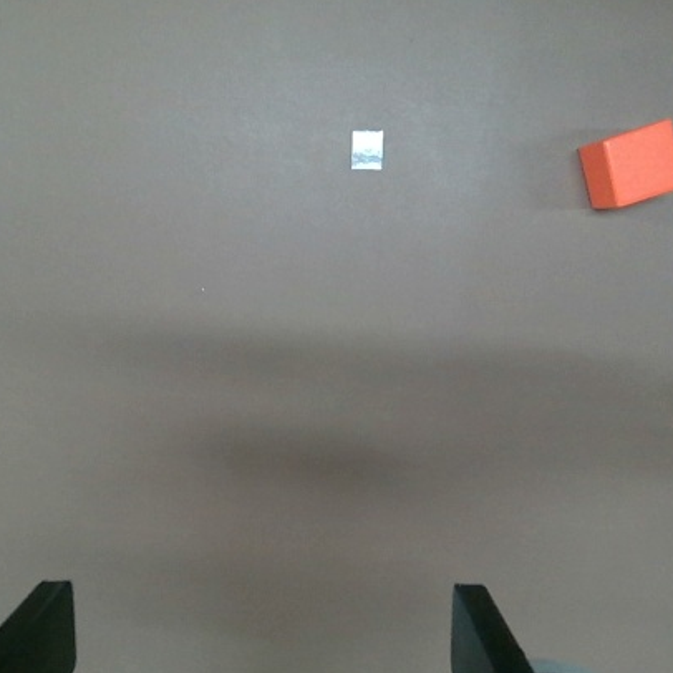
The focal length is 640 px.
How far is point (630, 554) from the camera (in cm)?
56.7
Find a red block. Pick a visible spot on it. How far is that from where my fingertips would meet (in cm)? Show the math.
Where the fingertips would meet: at (264, 598), depth ≈ 16.4 cm
Red block: at (634, 166), depth ≈ 45.0 cm
Ahead = object depth - fingertip depth = 45.0 - 16.4 = 28.6 cm
Right of the fingertips ≈ 24.2 cm
Down from the fingertips ≈ -19.5 cm
Distance = √(ahead² + right² + down²) = √(28.6² + 24.2² + (-19.5)²) = 42.2 cm
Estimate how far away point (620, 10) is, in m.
0.47
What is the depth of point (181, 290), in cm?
53.2
